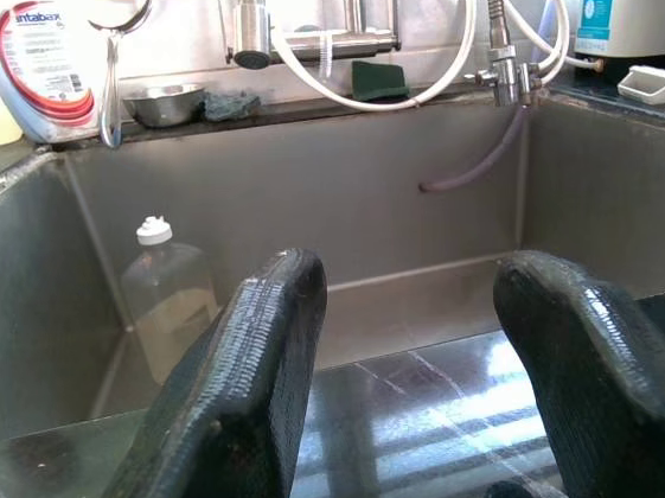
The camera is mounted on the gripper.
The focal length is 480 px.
### Estimate where the bottle is relative to the camera in 3D, returning x, y, z in inches with axes x right, y up, z forward.
[-7.7, -1.9, 17.4]

